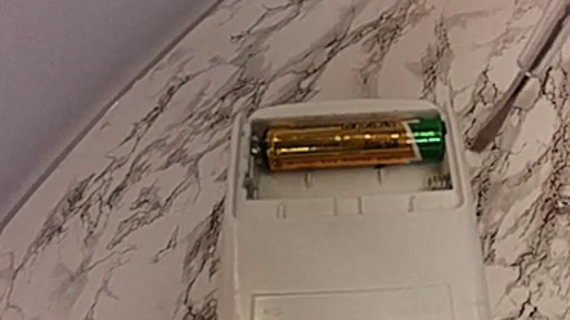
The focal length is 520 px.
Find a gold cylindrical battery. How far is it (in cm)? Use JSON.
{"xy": [363, 143], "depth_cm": 11.9}
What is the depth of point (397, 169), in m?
0.119
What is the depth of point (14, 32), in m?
0.451
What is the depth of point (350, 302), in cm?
9.3
